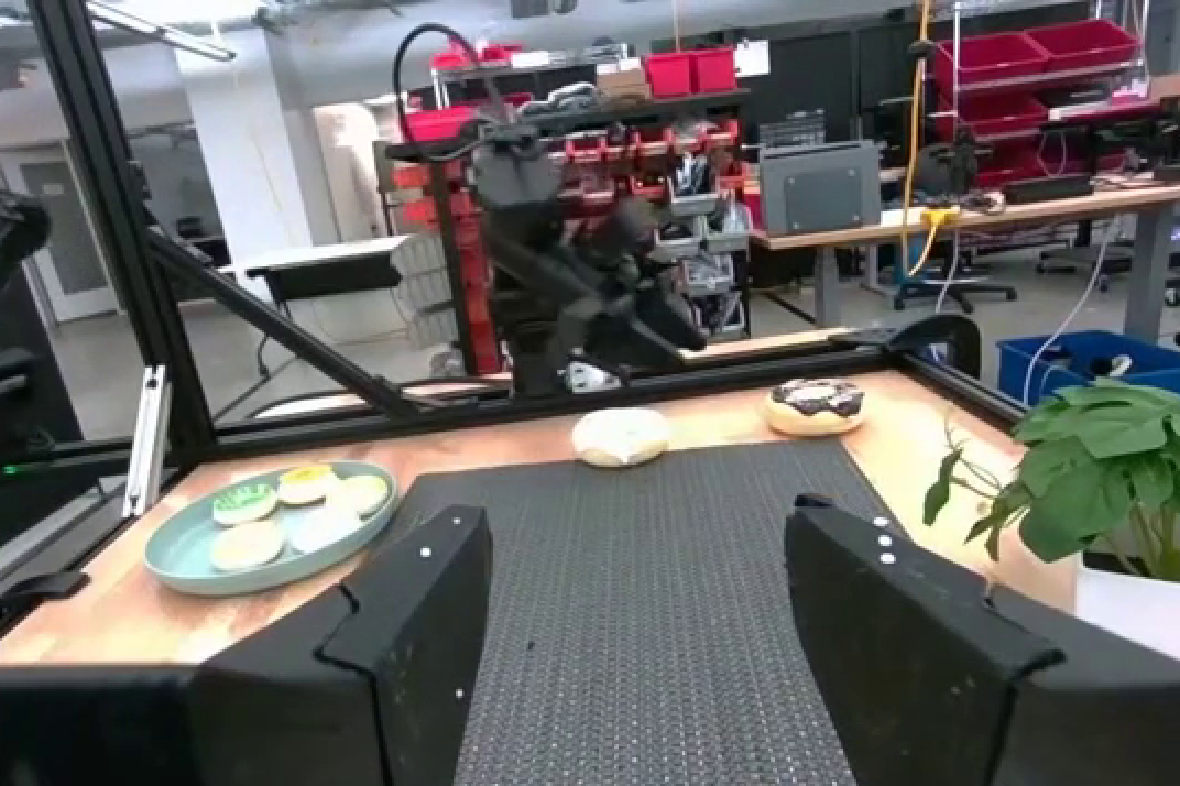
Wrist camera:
Input: Not the length, the width: how wide is the white donut @ column 621, row 432? Measure in centimeters. No need to be exact. Leave out the unit.
Output: 8
Input: Let me know the depth of the white donut @ column 621, row 432. Measure in centimeters. No need to be exact. Leave out the unit.
Output: 59
